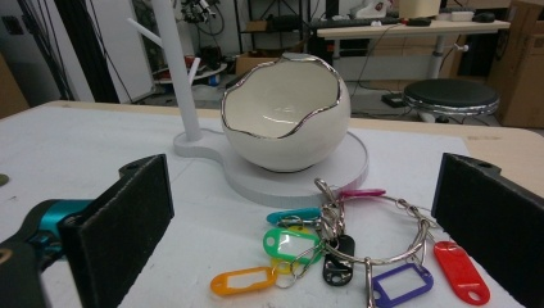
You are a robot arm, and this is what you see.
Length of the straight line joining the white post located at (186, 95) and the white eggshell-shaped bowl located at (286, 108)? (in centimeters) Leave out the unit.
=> 12.7
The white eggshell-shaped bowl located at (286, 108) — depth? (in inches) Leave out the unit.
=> 13.3
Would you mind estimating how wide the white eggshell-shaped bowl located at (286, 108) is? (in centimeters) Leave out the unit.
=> 12.2
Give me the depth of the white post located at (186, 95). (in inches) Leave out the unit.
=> 13.7
